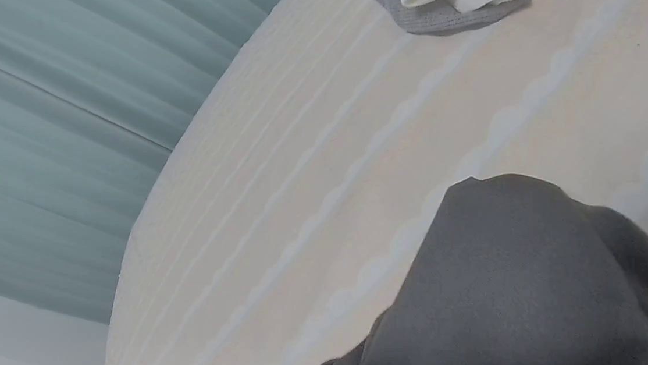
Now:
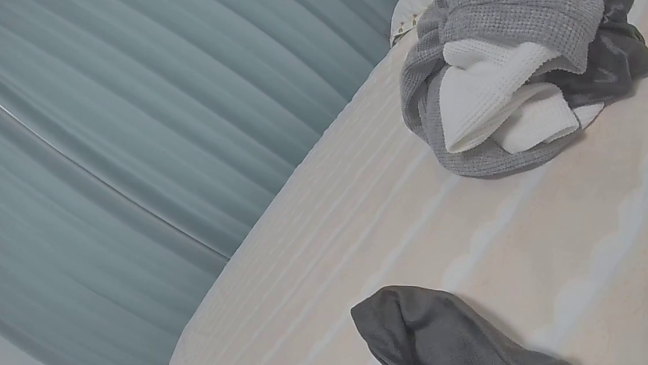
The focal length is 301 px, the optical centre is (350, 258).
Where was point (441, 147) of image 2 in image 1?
[397, 4]
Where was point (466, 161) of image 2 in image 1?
[419, 17]
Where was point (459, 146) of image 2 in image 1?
[413, 1]
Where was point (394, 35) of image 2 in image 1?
out of view
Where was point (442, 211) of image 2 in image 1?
[395, 64]
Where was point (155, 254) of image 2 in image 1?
[96, 155]
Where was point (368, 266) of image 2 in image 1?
[322, 119]
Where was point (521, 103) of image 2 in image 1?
out of view
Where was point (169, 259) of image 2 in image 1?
[112, 158]
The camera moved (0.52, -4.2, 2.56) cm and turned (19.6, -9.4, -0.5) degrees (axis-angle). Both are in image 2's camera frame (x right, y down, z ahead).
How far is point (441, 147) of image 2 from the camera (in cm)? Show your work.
Match in image 1: (397, 4)
Lens distortion: too large to triangulate
Estimated depth ≈ 23.6 cm
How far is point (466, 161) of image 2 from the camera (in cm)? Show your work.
Match in image 1: (419, 17)
Lens distortion: too large to triangulate
Estimated depth ≈ 21.5 cm
